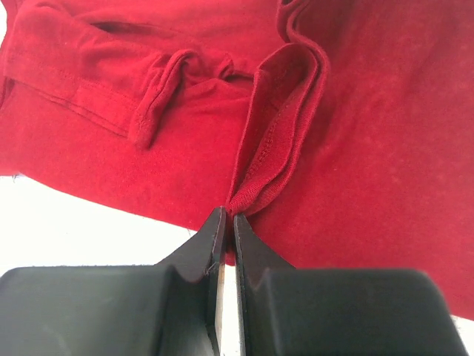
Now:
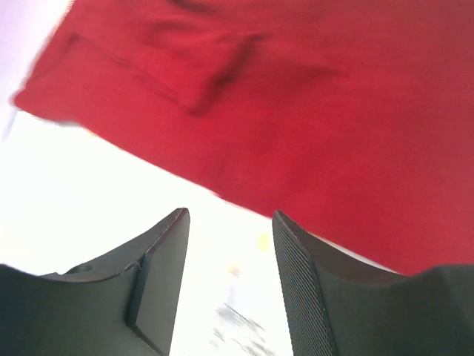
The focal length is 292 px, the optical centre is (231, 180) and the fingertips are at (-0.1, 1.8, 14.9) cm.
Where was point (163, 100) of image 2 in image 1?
[107, 137]
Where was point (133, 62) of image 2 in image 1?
[71, 100]
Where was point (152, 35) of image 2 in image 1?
[86, 68]
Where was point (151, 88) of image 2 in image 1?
[95, 126]
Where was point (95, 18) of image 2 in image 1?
[26, 58]
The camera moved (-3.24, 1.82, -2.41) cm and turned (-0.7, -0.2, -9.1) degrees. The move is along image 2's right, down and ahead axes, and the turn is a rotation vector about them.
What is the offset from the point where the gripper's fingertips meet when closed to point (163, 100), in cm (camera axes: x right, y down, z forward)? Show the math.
Match in image 1: (107, 137)
Lens distortion: small
Corrected for the turn = (107, 137) rotated by (0.7, 0.2, 9.1) degrees = (117, 114)
Disparity in x = 117 - 163 = -46 px
Pixels from centre = 117 - 231 = -114 px
Depth = (focal length * move right - pixels from centre * move ahead) / disparity = (292 * (-3.24) - (-114) * (-2.41)) / (-46) = (-946.08 - 274.74) / (-46) = -1220.82 / (-46) = 26.5 cm
Right of the camera = (x - centre x) * depth / focal length = (163 - 231) * 26.5 / 292 = -6.2 cm
Down from the camera = (y - centre y) * depth / focal length = (100 - 180) * 26.5 / 292 = -7.3 cm
From the fingertips = (right, down, depth) - fingertips = (-6.2, -7.3, 26.5) - (-0.1, 1.8, 14.9) = (-6.1, -9.1, 11.6) cm
Would the fingertips close on that exact spot? no
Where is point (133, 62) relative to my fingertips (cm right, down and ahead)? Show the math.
Match in image 1: (71, 100)
Lens distortion: small
Corrected for the turn = (71, 100) rotated by (0.7, 0.2, 9.1) degrees = (87, 72)
Disparity in x = 87 - 133 = -46 px
Pixels from centre = 87 - 231 = -144 px
Depth = (focal length * move right - pixels from centre * move ahead) / disparity = (292 * (-3.24) - (-144) * (-2.41)) / (-46) = (-946.08 - 347.04) / (-46) = -1293.12 / (-46) = 28.1 cm
Right of the camera = (x - centre x) * depth / focal length = (133 - 231) * 28.1 / 292 = -9.4 cm
Down from the camera = (y - centre y) * depth / focal length = (62 - 180) * 28.1 / 292 = -11.4 cm
From the fingertips = (right, down, depth) - fingertips = (-9.4, -11.4, 28.1) - (-0.1, 1.8, 14.9) = (-9.3, -13.2, 13.2) cm
Would the fingertips close on that exact spot? no
